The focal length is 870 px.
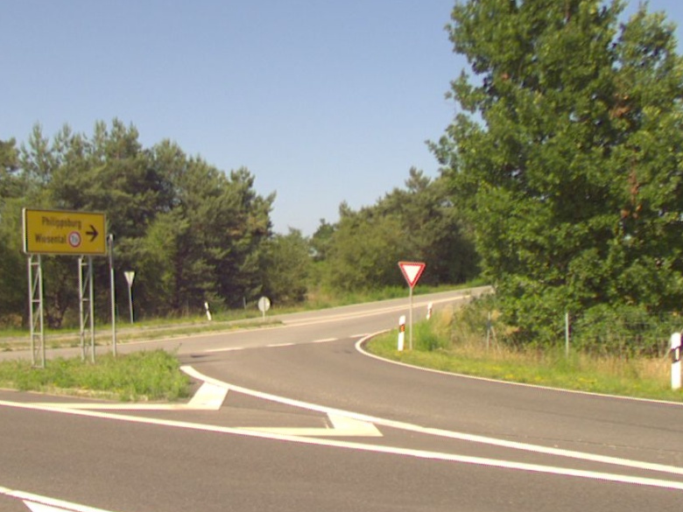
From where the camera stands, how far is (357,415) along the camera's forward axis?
1179cm

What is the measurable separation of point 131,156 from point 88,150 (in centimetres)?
296

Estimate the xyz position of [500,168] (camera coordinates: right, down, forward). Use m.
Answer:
(3.85, -2.11, 22.92)

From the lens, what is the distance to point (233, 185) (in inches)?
2852

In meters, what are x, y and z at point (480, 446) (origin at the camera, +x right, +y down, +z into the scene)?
(1.41, 1.94, 9.38)

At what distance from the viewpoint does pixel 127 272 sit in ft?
152

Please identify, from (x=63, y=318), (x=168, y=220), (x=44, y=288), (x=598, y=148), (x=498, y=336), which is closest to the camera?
(x=598, y=148)

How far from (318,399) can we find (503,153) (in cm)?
1090

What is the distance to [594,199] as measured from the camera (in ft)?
69.8

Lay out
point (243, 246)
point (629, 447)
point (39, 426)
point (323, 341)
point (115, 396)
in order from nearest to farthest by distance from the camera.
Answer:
1. point (629, 447)
2. point (39, 426)
3. point (115, 396)
4. point (323, 341)
5. point (243, 246)

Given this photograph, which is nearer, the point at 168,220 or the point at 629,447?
the point at 629,447

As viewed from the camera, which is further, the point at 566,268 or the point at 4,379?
the point at 566,268

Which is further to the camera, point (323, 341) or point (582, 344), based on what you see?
point (323, 341)

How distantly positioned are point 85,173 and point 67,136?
2193 millimetres

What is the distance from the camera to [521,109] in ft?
69.0

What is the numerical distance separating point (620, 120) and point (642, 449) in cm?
1344

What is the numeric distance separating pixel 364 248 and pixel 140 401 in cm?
5197

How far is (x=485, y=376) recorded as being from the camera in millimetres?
18634

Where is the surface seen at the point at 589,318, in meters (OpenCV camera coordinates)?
(5.63, 1.43, 21.41)

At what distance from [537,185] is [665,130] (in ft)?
9.35

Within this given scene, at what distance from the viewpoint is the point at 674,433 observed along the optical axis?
10514mm

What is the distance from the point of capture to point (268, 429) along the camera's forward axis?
1038cm

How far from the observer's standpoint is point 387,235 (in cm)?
6653
